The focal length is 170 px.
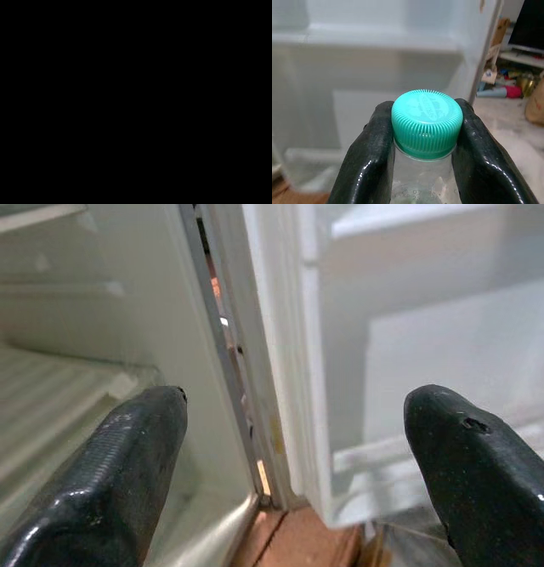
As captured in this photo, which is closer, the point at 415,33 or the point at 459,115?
the point at 459,115

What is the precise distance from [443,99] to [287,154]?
389 millimetres

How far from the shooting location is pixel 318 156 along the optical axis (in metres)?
0.371

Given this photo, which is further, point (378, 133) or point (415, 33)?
point (415, 33)

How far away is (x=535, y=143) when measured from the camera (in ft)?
3.229

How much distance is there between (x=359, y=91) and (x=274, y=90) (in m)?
0.141

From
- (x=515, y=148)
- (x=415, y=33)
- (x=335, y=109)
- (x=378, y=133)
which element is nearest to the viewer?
(x=378, y=133)

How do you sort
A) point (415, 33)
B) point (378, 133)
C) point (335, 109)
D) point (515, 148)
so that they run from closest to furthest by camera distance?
point (378, 133) → point (415, 33) → point (335, 109) → point (515, 148)

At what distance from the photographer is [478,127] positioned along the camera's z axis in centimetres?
6.8

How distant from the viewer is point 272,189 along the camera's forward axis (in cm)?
47.6

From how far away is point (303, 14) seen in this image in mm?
280

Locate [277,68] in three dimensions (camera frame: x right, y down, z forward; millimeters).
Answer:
(-212, -52, 276)

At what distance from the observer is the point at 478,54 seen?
9.57 inches

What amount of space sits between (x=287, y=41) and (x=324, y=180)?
0.314m

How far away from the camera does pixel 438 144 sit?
0.220ft

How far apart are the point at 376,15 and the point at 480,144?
27.8cm

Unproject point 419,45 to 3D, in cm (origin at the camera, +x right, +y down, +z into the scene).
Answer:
(1.6, -8.1, 25.3)

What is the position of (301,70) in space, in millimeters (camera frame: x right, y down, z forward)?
(-185, -52, 294)

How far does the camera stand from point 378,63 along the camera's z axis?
30.4 cm

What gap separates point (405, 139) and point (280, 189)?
593 mm

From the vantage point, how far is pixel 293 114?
0.330 m

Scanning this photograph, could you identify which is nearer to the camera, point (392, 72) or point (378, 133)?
point (378, 133)

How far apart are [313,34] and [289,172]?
30.1 cm
